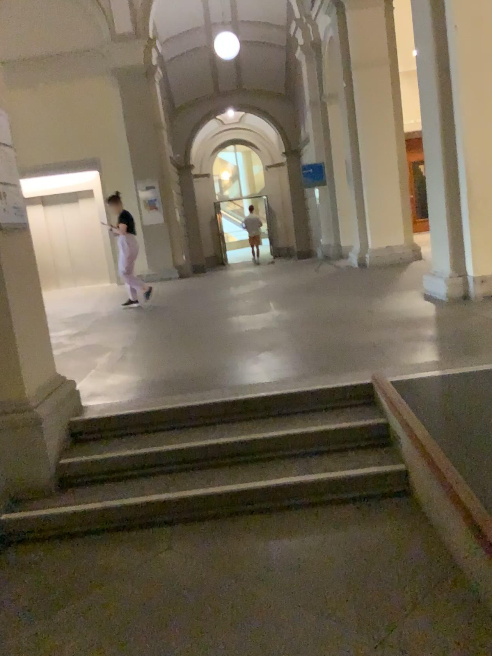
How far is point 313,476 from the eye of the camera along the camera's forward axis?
3.12 m

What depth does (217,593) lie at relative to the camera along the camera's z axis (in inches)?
97.7

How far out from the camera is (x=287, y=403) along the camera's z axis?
375cm

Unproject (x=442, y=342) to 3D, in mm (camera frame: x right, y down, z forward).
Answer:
(1358, 98, 4341)

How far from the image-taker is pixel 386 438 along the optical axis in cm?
342

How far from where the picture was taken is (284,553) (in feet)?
8.91

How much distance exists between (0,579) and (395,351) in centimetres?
276

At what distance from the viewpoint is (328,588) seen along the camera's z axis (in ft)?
7.98

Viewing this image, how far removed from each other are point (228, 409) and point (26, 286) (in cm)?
136

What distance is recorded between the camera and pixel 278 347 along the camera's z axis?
483 centimetres

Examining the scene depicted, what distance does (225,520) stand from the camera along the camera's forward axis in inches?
121

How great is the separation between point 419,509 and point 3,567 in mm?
1925

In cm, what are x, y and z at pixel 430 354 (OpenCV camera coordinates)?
(121, 17, 411)

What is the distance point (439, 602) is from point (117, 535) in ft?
5.06

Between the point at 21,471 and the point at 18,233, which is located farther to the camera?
the point at 18,233

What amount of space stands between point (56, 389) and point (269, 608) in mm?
1860

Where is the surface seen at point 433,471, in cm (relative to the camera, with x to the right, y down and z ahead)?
(77, 59, 258)

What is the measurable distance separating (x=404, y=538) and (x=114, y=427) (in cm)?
180

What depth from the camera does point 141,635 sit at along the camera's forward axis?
7.51ft
